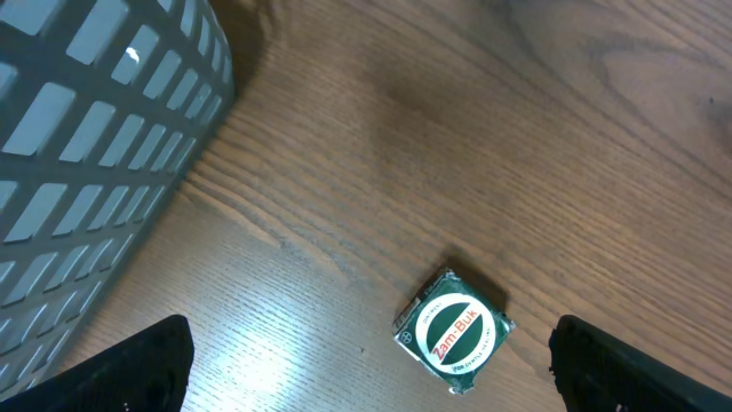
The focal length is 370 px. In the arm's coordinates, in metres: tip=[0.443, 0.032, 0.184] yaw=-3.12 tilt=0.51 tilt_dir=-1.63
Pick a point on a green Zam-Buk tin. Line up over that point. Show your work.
Green Zam-Buk tin: at (451, 327)
Going straight down, the gripper lands at: (356, 262)
Error right in the picture ≈ 0.066 m
Error up in the picture ≈ -0.041 m
Picture right, in the arm's axes = (cos(yaw), sin(yaw)) = (cos(-3.12), sin(-3.12)) = (-1.000, -0.022)
Picture up, in the arm's axes = (-sin(yaw), cos(yaw)) = (0.022, -1.000)
Move = error right × picture right + error up × picture up = 0.066 × (-1.000, -0.022) + (-0.041) × (0.022, -1.000) = (-0.067, 0.040) m
Target = tip + move = (0.443, 0.032) + (-0.067, 0.040) = (0.376, 0.072) m
Length of the move = √((-0.067)² + 0.040²) = 0.078 m
Lined up before the move (within 0.02 m)? 0.078 ≥ 0.02, so no
